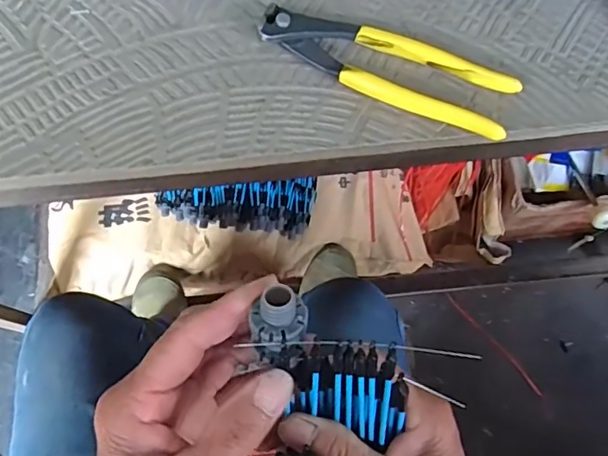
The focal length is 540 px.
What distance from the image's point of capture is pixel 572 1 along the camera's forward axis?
14.77 inches

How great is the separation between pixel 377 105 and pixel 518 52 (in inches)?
4.07

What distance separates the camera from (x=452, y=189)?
98.3cm

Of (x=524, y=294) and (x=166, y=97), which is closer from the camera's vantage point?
(x=166, y=97)

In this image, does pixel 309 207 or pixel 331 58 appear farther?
pixel 309 207

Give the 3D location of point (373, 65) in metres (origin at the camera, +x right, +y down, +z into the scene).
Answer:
(0.045, -0.106, 0.353)

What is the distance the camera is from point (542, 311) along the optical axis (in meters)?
1.043

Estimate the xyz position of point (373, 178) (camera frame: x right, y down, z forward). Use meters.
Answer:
(0.120, -0.086, 0.937)

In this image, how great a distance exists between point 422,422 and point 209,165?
18.8 centimetres

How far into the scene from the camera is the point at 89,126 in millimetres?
332

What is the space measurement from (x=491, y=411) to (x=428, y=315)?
0.665 ft

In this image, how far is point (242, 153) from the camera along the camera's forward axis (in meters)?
0.333

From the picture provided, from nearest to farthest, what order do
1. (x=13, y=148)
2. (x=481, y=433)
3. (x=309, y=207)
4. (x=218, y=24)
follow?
(x=13, y=148) → (x=218, y=24) → (x=309, y=207) → (x=481, y=433)

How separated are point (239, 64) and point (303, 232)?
592 millimetres

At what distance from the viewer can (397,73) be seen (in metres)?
0.351

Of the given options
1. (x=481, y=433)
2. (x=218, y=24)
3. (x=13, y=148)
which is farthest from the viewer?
(x=481, y=433)

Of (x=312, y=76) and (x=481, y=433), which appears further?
(x=481, y=433)

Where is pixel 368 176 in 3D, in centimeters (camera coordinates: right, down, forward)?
(11.1, -8.9, 93.6)

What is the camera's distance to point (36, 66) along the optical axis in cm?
34.4

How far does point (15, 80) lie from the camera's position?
34.1 centimetres

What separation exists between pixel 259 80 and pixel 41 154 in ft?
0.462

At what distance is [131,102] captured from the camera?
33.9cm

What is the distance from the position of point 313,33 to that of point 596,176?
797mm
